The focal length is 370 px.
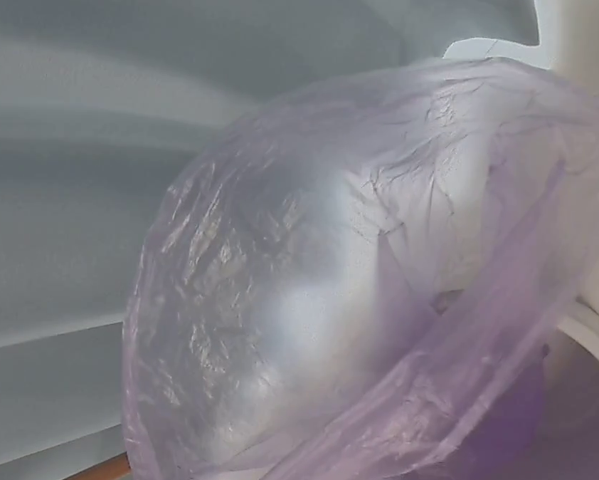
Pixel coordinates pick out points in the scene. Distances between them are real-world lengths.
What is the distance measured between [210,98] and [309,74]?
0.314 feet

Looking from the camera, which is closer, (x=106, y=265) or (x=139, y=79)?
(x=139, y=79)

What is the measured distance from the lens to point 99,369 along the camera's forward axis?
16.65 inches

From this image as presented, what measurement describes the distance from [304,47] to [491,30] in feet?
0.775

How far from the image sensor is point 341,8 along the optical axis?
332mm

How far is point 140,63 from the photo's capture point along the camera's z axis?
21.8 cm

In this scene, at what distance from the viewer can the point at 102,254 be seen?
33.3 centimetres

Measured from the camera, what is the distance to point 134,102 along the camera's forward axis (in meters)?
0.238

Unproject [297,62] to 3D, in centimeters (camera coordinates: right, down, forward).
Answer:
(-0.7, -14.2, 30.0)

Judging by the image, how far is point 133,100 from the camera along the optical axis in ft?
0.776

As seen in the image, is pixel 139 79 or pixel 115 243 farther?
pixel 115 243

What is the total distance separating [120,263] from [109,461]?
0.270 meters

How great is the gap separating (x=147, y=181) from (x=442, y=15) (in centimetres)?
34.6

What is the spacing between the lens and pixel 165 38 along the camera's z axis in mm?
230

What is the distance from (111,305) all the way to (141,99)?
0.189m

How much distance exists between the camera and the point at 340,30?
33.2cm

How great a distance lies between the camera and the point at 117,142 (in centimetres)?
33.5

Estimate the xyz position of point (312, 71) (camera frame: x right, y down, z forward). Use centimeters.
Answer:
(0.5, -14.0, 31.1)

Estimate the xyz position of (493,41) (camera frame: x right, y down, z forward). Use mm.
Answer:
(226, -271, 422)

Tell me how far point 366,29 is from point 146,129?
22.3 centimetres

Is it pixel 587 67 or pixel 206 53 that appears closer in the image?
pixel 206 53
